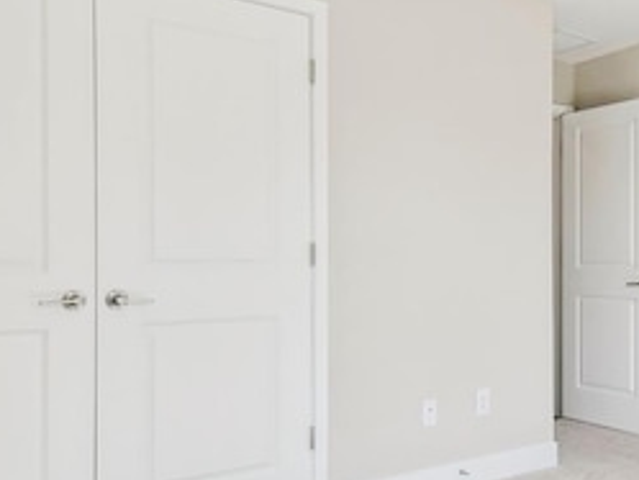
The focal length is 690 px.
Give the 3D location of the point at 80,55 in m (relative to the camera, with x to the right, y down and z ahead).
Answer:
(-0.72, -0.59, 2.58)

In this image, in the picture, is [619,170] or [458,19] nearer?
[458,19]

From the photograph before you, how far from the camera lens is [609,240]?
403 centimetres

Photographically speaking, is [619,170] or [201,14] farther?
[619,170]

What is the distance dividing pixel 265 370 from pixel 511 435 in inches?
52.0

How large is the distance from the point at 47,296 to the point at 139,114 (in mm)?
675

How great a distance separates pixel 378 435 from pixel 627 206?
2.11m

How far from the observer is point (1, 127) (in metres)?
2.47

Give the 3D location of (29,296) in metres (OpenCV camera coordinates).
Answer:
(-0.86, 0.19, 2.49)

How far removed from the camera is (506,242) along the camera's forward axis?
3.35m

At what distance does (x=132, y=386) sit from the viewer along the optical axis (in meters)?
2.61

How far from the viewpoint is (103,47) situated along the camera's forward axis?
2.61 metres

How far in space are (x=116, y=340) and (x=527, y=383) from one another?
1.90 m

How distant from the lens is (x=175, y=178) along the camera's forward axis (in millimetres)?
2684

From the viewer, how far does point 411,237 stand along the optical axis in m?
3.10

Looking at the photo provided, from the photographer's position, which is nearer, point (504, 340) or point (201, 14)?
point (201, 14)

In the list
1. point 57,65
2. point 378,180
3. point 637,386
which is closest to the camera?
point 57,65

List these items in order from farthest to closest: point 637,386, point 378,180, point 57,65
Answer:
point 637,386 > point 378,180 > point 57,65

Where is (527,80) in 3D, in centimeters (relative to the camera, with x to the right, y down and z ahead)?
(107, -82, 345)

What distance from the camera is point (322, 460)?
284 cm

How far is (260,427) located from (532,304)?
1496 mm

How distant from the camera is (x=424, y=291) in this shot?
10.2ft

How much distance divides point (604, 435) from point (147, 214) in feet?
9.37
